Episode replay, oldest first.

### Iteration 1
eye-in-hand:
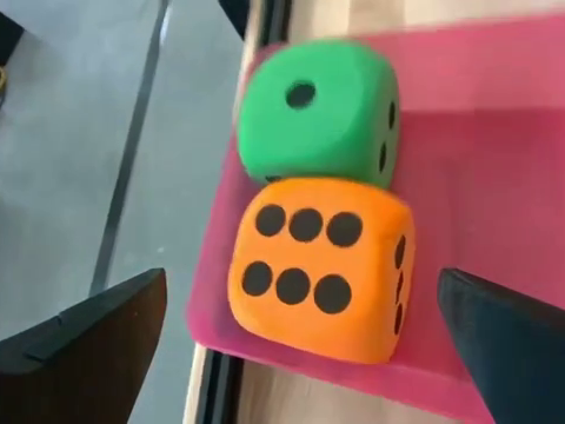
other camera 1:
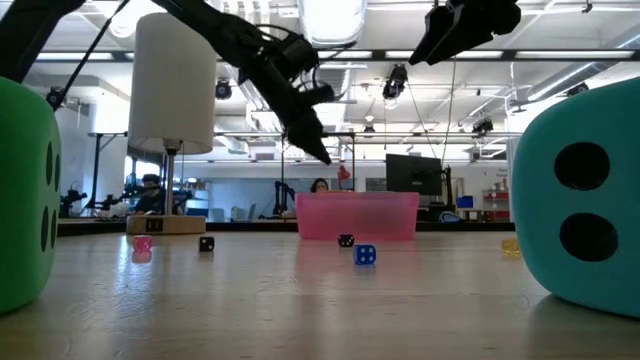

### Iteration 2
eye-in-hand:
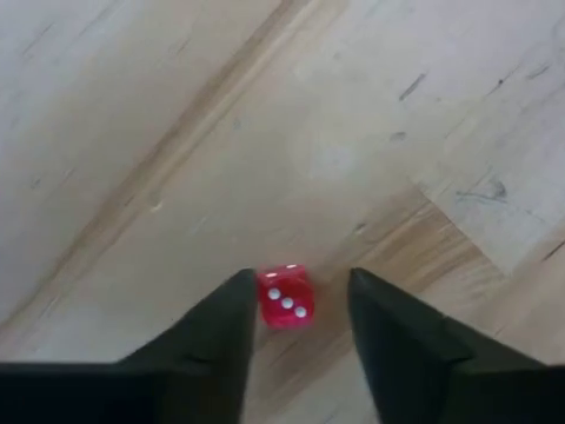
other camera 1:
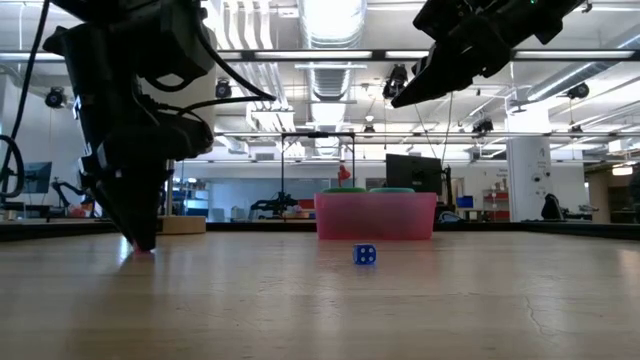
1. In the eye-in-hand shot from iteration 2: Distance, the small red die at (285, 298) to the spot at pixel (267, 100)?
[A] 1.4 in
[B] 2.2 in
B
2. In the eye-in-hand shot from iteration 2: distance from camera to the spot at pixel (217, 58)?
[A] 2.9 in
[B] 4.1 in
B
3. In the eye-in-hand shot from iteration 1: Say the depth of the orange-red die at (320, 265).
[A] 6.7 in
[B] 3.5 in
A
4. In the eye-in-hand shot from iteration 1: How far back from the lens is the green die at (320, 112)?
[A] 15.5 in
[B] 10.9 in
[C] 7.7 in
C
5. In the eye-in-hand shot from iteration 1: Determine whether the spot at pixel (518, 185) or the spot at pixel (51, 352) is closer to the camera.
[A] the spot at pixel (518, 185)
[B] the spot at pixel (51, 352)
B
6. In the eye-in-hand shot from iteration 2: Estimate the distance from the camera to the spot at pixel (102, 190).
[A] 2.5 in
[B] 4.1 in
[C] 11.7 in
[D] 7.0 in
B
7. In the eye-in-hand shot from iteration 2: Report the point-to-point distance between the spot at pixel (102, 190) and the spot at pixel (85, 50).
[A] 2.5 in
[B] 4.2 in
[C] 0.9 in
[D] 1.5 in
D
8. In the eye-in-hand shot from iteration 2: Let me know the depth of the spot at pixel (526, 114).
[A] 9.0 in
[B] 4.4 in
B
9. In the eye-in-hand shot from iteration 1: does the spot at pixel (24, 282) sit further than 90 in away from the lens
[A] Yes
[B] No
B
